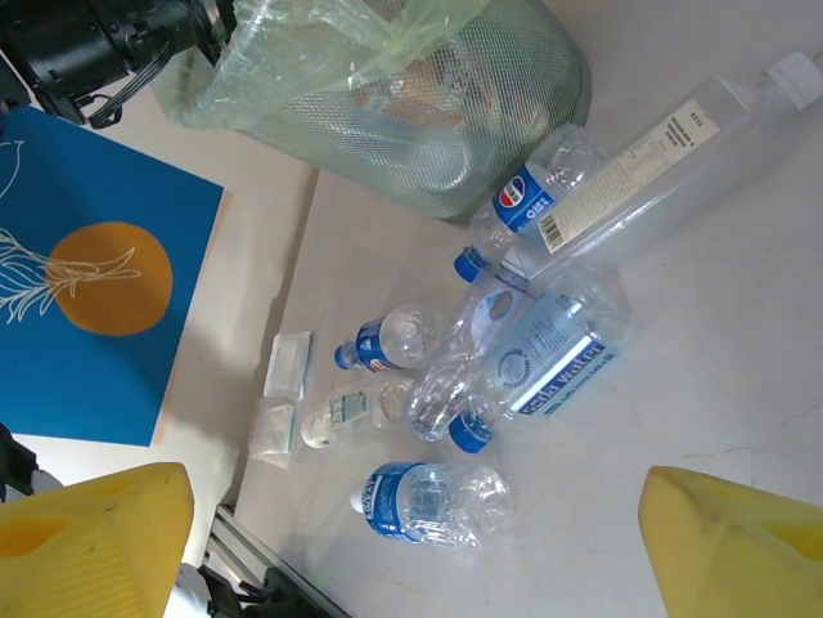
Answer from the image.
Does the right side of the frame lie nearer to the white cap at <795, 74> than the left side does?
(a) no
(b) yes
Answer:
(b)
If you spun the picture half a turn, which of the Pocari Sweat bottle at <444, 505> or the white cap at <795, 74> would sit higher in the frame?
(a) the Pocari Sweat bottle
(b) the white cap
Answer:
(a)
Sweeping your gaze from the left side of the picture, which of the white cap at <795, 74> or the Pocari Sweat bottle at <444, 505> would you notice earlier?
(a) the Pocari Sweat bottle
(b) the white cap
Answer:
(a)
